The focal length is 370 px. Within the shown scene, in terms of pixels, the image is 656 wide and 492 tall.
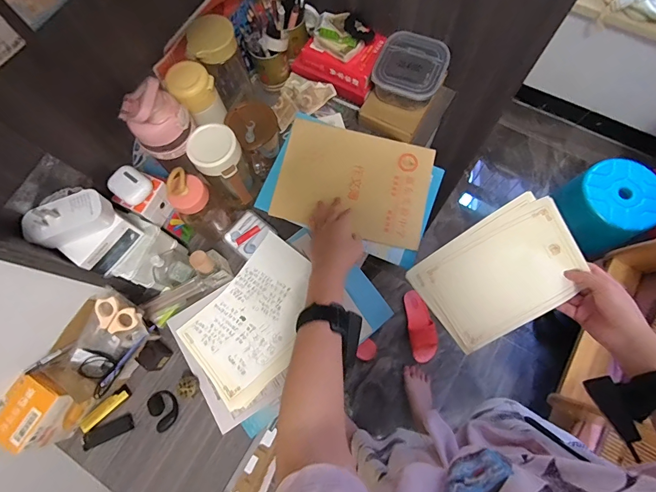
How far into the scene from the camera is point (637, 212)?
45.37 inches

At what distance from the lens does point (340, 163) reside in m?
0.651

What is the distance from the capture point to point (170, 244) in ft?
1.875

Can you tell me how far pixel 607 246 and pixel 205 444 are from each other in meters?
1.315

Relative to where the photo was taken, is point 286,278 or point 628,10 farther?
point 628,10

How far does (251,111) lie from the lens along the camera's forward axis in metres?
0.581

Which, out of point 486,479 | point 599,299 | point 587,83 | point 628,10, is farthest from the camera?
point 587,83

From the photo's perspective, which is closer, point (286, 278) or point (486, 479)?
point (486, 479)

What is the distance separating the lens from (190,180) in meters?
0.511

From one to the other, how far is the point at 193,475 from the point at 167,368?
154mm

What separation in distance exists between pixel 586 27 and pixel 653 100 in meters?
0.380

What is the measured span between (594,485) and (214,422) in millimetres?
462

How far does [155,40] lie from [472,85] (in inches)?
20.80

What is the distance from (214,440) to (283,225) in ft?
1.132

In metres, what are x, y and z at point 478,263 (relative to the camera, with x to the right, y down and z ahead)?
(0.225, 0.025, 0.556)

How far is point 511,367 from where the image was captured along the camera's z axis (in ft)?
4.142

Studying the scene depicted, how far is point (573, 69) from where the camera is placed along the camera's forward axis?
1300 millimetres

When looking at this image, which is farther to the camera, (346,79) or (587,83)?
(587,83)

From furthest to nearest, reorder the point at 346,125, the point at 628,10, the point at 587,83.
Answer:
the point at 587,83
the point at 628,10
the point at 346,125

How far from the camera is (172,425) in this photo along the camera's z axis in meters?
0.560

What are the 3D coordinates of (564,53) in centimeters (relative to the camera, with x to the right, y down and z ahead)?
(81.9, -67.1, 126.7)

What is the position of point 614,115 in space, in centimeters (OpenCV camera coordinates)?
(107.9, -49.5, 138.7)

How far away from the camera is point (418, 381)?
125.9cm
